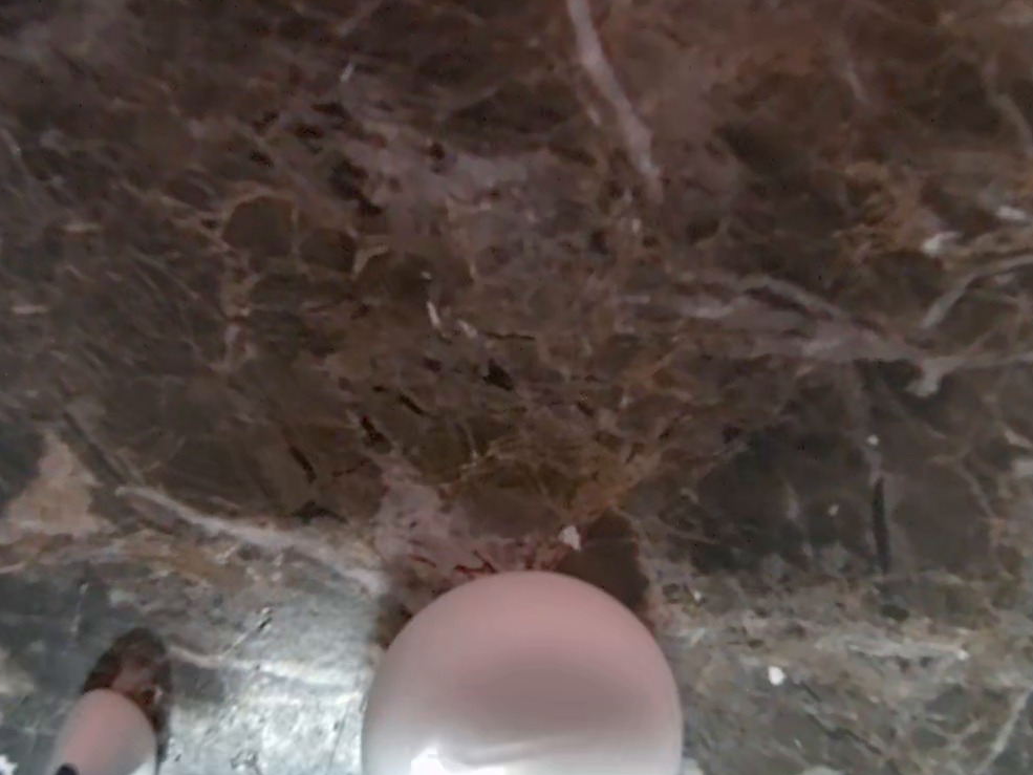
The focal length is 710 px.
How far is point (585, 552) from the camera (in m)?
0.12
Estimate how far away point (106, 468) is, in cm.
10.5
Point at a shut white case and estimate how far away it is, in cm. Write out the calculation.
Pixel: (520, 736)
Edge pixels: (362, 738), (683, 738)
Apparent span = 683 - 362 = 321 px
Real span: about 4.8 cm
Distance = focal length * real span / apparent span = 710 * 4.8 / 321 = 10.6 cm
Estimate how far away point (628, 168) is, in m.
0.10
